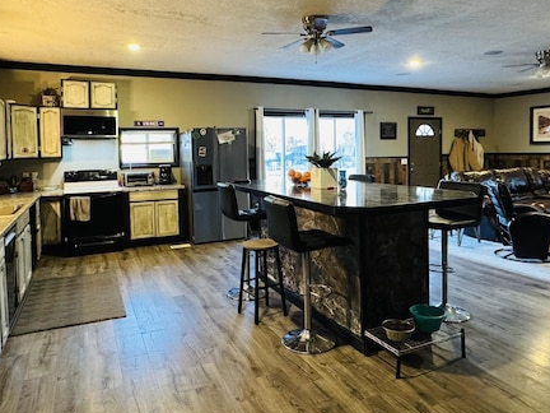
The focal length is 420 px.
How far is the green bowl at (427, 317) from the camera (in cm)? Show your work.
Opposite edges: (411, 315), (445, 315)
Actual span: about 22.3 cm
Span in pixels = 445 - 411 = 34 px
Depth = focal length * actual span / span in pixels = 420 * 22.3 / 34 = 275.5 cm
